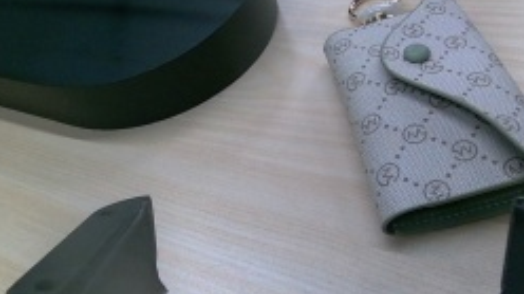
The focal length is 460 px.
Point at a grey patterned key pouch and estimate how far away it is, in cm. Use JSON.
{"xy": [461, 153], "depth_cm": 15.7}
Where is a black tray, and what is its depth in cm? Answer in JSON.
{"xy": [91, 32], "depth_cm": 28.5}
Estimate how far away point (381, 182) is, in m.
0.162
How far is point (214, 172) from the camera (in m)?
0.202
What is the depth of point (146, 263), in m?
0.092
